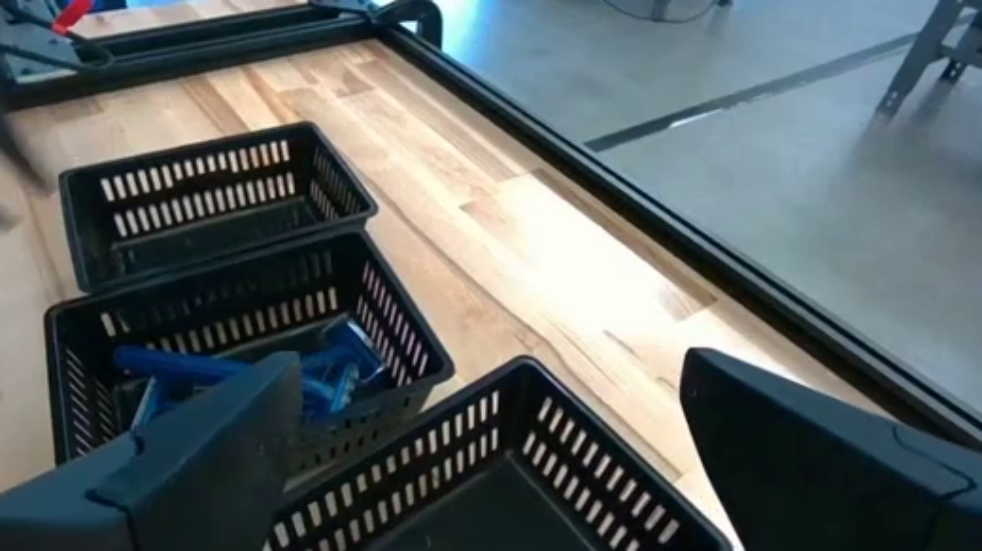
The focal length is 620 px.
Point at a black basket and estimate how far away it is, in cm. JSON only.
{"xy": [172, 208], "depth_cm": 39.1}
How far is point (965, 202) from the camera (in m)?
2.04
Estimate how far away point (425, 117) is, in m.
0.53
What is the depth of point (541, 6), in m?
3.13
